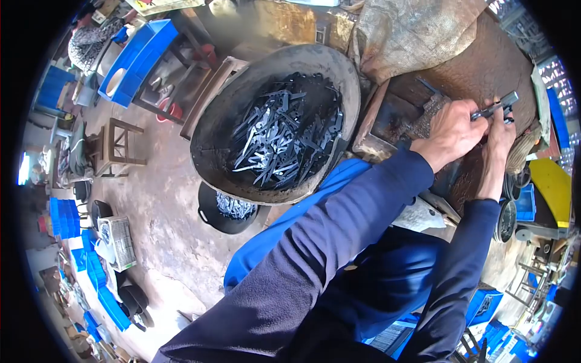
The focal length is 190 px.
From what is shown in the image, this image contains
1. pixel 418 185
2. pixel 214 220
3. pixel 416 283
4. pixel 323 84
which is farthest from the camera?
pixel 214 220

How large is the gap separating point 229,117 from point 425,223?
2.293ft

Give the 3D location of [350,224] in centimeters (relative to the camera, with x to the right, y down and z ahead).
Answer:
(5.3, 4.3, 20.9)

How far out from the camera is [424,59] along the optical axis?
0.242 m

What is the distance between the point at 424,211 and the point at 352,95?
0.401 meters

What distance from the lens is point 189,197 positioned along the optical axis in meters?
1.261

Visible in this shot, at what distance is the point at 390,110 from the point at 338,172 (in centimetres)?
34.0

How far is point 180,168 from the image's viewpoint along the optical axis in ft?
4.037

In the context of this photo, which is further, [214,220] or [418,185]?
[214,220]

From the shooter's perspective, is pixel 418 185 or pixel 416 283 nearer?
pixel 418 185

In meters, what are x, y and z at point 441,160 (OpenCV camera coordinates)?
(0.178, -0.036, 0.192)

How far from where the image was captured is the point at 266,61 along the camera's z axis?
404 millimetres

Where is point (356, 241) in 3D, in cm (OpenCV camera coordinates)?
(6.5, 6.7, 21.8)

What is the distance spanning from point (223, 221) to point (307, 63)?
1022 mm

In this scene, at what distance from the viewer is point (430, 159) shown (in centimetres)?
19.6

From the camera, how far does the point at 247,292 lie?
15.7cm

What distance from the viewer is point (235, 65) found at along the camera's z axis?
1.969 feet

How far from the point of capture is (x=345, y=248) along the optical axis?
0.707 feet

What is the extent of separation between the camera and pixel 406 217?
1.751ft

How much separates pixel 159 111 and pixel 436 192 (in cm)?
158.2

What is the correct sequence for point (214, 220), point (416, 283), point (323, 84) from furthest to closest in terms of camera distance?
point (214, 220) → point (323, 84) → point (416, 283)

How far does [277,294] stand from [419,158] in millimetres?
222

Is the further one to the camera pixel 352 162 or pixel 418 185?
pixel 352 162
